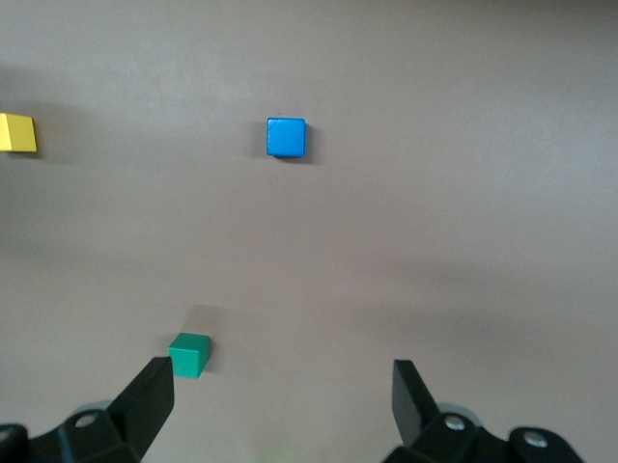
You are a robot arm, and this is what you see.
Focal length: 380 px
Vertical fingertip aim correction toward the blue block seen at [286, 132] (wrist cam): up
the blue block seen at [286, 132] camera range (centimeters): 49.7
hand lateral shift for the blue block seen at [286, 132] (centimeters): left by 1.9
